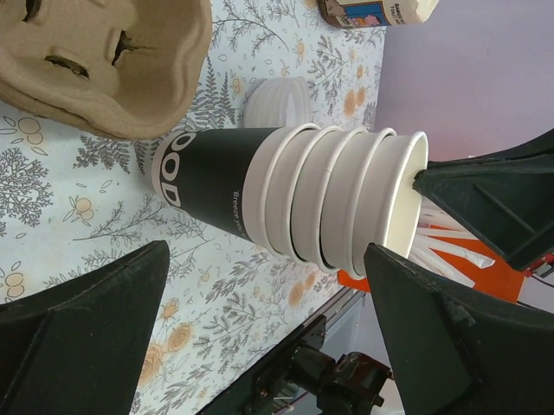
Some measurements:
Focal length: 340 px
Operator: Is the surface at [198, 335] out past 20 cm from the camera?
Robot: Yes.
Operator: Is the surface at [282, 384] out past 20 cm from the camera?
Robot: Yes.
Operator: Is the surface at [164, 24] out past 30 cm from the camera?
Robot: No.
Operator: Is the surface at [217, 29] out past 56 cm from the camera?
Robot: No.
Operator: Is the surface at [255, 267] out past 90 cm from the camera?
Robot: No.
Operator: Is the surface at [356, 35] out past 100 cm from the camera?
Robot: No.
